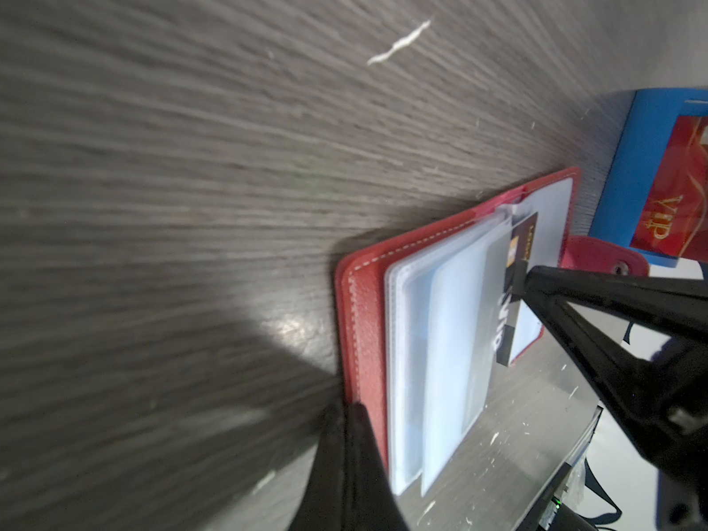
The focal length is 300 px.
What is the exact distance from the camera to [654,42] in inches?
7.95

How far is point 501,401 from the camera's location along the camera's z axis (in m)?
0.203

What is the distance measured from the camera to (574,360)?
13.5cm

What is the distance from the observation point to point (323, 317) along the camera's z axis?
0.080 metres

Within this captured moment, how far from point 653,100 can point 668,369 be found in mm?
174

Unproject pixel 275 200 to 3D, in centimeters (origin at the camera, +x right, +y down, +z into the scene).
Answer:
(-1.7, -1.3, 6.2)

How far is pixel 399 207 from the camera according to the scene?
0.087 m

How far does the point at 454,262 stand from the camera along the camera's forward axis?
0.316 ft

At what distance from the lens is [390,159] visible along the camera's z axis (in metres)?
0.079

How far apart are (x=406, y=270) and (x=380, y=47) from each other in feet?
0.168

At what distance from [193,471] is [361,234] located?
6.7 cm

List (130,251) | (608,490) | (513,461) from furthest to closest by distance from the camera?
(608,490) > (513,461) > (130,251)

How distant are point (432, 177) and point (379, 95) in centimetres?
3.1

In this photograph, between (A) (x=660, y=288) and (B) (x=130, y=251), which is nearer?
(B) (x=130, y=251)

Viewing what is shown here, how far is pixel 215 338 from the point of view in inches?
2.43

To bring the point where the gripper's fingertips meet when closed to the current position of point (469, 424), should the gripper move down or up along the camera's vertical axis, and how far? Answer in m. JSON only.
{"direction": "down", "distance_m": 0.023}

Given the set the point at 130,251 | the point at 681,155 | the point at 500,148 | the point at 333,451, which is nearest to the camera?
the point at 130,251

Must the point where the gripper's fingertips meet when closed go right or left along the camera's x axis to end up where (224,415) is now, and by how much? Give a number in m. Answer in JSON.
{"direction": "left", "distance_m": 0.025}

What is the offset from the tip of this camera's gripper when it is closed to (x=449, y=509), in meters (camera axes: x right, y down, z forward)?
(0.066, 0.096, 0.099)

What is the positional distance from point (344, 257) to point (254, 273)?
2.5 cm

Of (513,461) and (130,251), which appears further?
(513,461)

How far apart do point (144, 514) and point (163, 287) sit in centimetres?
4.9

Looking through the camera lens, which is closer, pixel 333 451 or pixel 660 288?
pixel 333 451

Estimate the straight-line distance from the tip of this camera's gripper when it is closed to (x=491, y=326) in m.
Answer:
0.078

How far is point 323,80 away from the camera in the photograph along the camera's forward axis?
6.1 centimetres

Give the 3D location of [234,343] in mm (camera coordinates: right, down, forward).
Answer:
(-27, 16, 65)

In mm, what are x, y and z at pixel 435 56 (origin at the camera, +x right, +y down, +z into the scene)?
(21, -52, 79)
